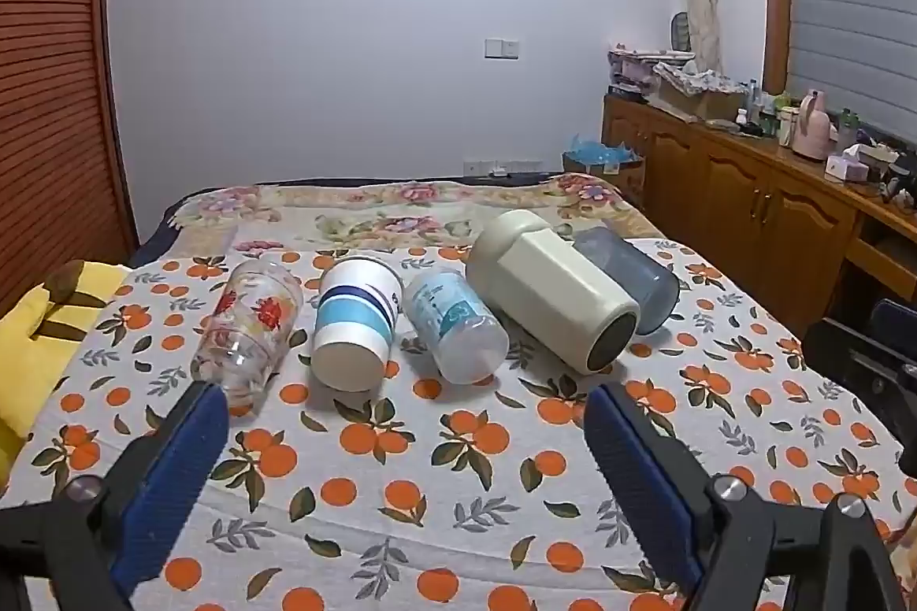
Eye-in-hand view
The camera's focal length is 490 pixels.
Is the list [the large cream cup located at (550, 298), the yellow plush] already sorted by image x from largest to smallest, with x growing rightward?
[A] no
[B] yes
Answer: [B]
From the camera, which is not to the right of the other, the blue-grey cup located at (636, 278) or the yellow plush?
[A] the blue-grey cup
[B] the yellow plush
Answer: [B]
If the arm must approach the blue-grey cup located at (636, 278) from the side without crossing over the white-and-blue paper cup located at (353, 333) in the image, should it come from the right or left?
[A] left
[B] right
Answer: [B]
